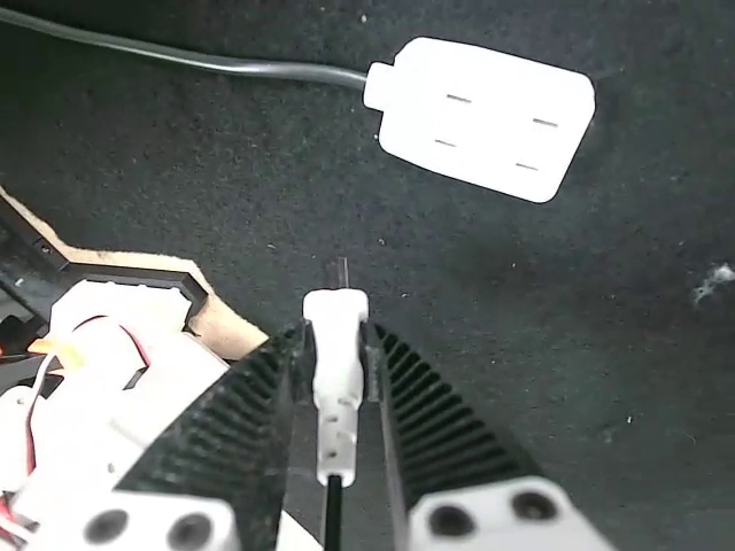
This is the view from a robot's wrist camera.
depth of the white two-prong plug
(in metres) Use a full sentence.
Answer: The white two-prong plug lies at roughly 0.129 m from the camera.
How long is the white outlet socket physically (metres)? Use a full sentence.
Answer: Measured end to end, the white outlet socket is approximately 0.058 m.
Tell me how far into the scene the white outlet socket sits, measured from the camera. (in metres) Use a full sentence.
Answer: From the viewpoint of this photo, the white outlet socket is 0.136 m away.
